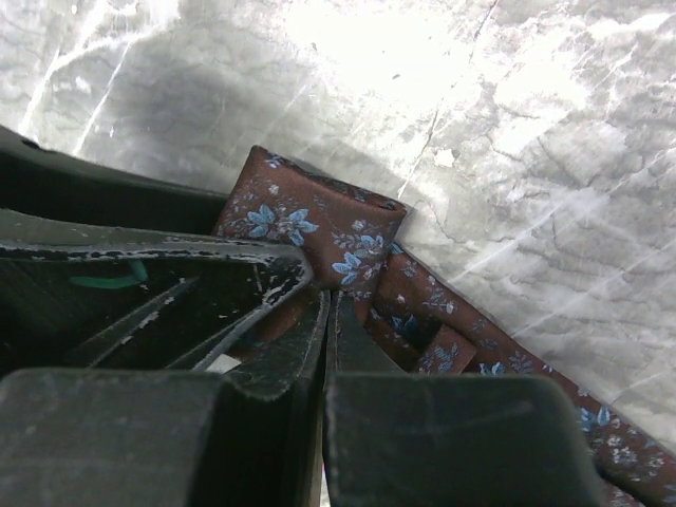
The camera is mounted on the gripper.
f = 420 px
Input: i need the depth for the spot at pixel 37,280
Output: 0.090 meters.
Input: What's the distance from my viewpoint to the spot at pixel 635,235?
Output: 0.128 meters.
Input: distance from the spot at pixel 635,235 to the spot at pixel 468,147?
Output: 0.058 meters.
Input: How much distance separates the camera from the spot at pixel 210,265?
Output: 0.112 meters.
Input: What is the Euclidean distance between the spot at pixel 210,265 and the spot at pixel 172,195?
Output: 0.041 meters.
